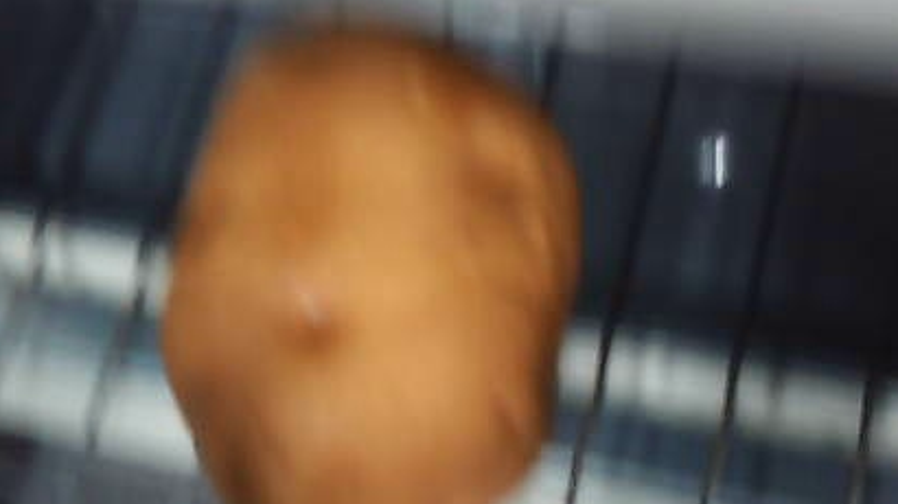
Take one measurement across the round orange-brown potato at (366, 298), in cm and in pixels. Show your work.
Actual span ≈ 6.0 cm
Edge pixels: (174, 263), (560, 334)
Apparent span = √((560 − 174)² + (334 − 263)²) = 392 px
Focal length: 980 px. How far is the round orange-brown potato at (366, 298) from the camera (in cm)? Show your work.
Depth = focal length × actual span / apparent span = 980 × 6.0 / 392 = 15.0 cm
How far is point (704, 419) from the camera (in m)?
0.213
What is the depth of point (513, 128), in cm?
14.6
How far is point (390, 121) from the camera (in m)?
0.141
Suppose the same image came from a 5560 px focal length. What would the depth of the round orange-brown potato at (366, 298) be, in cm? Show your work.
Depth = focal length × actual span / apparent span = 5560 × 6.0 / 392 = 85.1 cm
